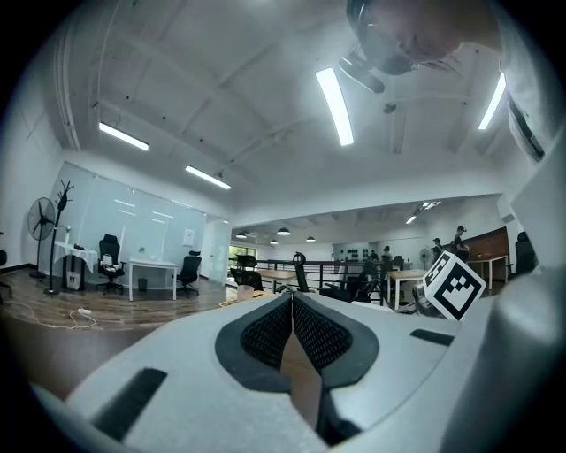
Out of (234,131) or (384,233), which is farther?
(384,233)

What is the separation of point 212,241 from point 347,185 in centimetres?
476.6

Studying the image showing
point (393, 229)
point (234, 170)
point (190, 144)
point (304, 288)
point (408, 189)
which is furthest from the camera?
point (393, 229)

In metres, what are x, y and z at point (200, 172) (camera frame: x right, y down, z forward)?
(-1.955, -1.202, 2.544)

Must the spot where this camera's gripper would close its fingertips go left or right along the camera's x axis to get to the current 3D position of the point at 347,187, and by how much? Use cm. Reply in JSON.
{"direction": "right", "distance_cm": 133.2}

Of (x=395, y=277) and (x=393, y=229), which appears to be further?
(x=393, y=229)

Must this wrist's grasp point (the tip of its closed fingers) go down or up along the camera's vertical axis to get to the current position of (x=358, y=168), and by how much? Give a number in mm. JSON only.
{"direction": "up", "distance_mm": 1417}

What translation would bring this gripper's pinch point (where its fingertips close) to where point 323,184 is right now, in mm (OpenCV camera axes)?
(851, -1095, 3027)

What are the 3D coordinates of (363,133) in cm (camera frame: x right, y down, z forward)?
(160.6, -199.3, 226.8)

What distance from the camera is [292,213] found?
11.173 ft

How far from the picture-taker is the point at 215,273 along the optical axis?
423.3 cm

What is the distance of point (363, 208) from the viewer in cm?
259.4

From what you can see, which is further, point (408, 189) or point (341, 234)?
point (341, 234)

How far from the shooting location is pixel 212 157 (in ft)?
9.708

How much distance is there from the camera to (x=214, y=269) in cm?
429.0

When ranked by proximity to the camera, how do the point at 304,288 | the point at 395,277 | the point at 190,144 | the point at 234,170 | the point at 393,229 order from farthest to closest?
1. the point at 393,229
2. the point at 234,170
3. the point at 190,144
4. the point at 395,277
5. the point at 304,288

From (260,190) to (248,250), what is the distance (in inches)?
100.72

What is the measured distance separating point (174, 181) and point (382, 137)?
5.301 m

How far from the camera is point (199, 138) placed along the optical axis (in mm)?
2543

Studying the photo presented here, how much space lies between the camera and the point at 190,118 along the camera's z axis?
6.347ft

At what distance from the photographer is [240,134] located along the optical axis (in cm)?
260.1

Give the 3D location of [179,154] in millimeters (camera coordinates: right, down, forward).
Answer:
(-2916, -1942, 2724)

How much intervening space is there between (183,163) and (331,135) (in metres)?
4.009

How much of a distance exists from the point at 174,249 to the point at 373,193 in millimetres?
4957

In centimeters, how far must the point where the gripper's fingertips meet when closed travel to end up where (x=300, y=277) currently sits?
140.5

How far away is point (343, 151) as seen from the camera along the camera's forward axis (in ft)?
9.631

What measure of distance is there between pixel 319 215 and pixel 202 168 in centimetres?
361.7
